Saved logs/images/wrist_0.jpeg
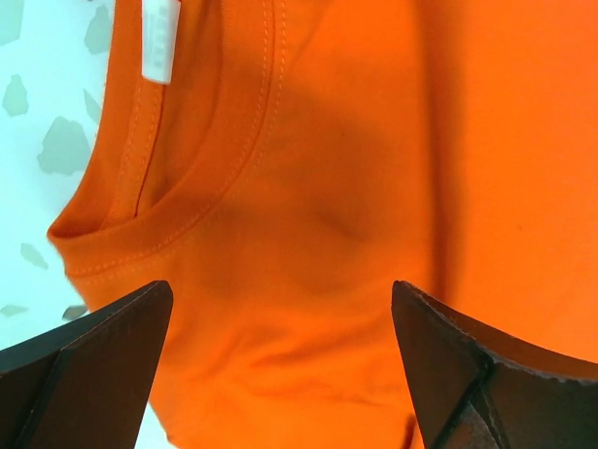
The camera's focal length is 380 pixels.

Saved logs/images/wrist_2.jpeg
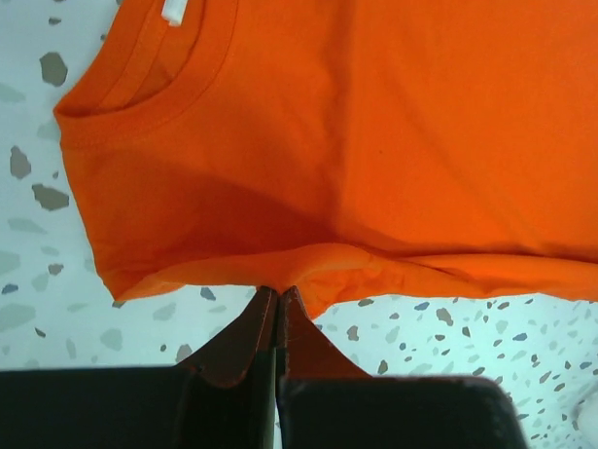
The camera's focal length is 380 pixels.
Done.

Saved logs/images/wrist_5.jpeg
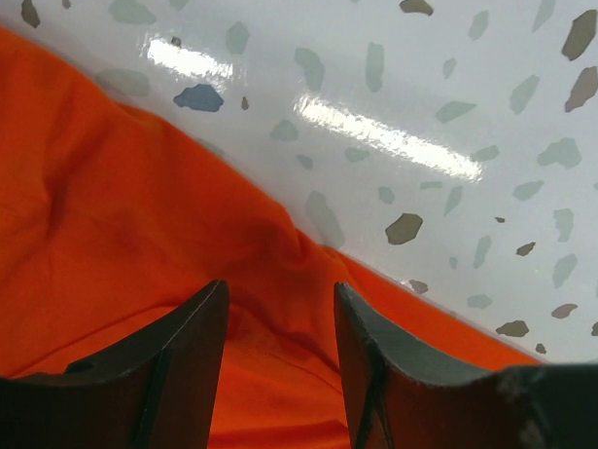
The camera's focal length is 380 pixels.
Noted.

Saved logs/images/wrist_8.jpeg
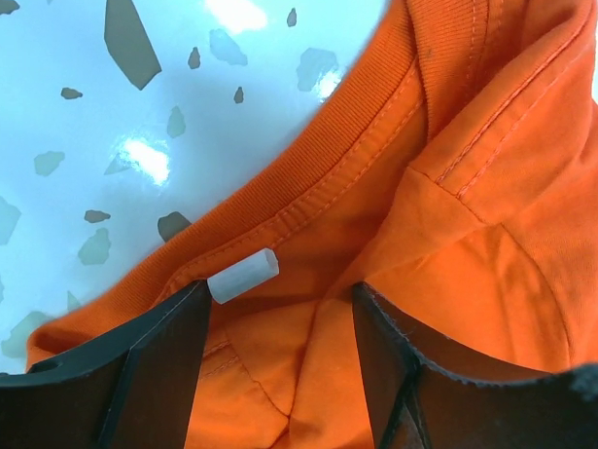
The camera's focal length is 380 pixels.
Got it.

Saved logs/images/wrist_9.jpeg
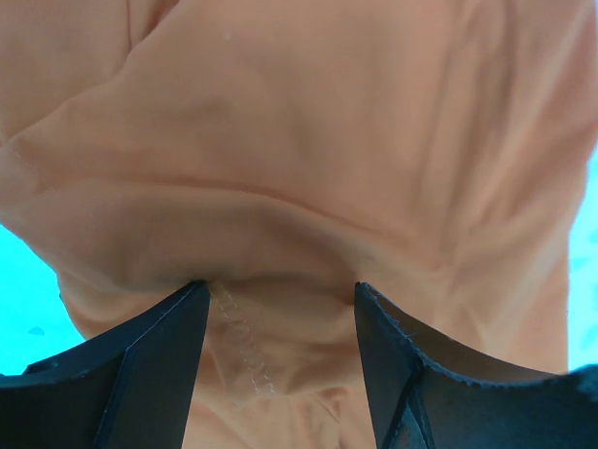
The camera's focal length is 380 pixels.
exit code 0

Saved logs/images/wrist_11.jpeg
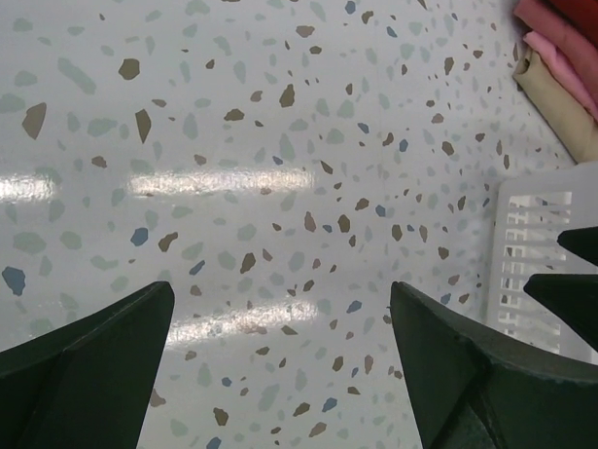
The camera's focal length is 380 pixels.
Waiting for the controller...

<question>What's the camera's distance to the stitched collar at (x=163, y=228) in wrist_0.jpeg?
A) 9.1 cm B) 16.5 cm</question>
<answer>B)</answer>
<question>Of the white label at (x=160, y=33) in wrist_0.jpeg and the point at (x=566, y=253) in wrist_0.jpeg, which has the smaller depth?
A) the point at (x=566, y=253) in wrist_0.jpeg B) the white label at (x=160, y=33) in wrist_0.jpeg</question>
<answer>B)</answer>
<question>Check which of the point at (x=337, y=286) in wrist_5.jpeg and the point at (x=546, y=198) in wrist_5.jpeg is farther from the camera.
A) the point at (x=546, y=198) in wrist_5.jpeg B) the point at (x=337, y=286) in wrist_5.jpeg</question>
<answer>A)</answer>
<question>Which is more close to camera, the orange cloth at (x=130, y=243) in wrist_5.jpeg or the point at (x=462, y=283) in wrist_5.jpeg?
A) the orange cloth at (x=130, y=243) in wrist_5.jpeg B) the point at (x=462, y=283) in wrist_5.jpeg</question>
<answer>A)</answer>
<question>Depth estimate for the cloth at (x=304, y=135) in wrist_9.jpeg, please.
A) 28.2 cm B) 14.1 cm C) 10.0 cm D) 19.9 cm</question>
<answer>B)</answer>
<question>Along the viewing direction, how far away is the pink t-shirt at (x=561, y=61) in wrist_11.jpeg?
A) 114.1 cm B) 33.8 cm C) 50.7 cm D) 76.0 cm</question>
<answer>C)</answer>
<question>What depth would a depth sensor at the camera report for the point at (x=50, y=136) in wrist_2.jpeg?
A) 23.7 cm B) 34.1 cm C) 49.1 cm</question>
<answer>A)</answer>
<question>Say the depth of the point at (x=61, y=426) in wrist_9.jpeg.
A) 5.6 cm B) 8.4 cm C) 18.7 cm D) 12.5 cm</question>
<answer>A)</answer>
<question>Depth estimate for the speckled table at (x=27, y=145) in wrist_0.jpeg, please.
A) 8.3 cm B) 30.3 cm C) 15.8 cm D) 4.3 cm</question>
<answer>C)</answer>
